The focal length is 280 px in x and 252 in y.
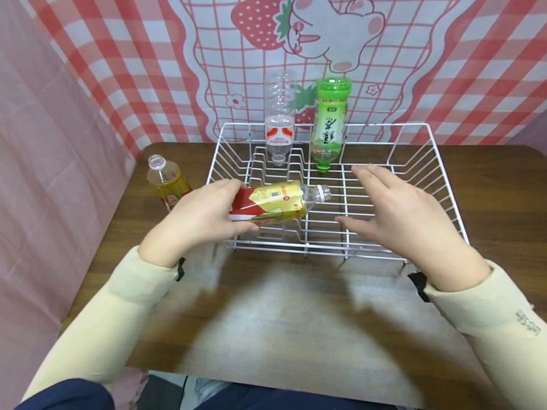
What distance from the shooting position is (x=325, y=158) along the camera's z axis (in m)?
0.627

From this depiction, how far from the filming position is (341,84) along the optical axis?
0.537 meters

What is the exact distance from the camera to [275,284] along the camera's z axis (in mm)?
536

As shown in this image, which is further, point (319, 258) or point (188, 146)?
point (188, 146)

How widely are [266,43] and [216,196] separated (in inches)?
13.63

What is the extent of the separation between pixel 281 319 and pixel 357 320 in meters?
0.135

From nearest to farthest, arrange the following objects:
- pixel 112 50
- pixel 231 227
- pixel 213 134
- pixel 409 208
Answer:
pixel 409 208
pixel 231 227
pixel 112 50
pixel 213 134

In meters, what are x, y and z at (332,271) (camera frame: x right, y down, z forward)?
(0.112, 0.141, 0.546)

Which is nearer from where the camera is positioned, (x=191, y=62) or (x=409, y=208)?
(x=409, y=208)

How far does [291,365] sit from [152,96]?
674 mm

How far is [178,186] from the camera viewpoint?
21.64 inches

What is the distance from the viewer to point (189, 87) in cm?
59.1

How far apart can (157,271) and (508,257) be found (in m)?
0.611

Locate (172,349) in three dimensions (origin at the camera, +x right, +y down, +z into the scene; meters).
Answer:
(-0.178, 0.280, 0.472)

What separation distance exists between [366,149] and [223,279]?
514 millimetres

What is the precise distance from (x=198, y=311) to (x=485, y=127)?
0.770 metres

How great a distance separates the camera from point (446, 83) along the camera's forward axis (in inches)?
22.62

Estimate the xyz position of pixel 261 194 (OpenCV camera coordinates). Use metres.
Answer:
(-0.019, -0.017, 0.415)

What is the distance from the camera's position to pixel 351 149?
76.5cm

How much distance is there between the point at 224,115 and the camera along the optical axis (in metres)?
0.671

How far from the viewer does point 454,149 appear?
28.21 inches

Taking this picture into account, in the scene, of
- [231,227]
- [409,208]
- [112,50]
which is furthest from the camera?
[112,50]

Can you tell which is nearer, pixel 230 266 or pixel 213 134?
pixel 230 266
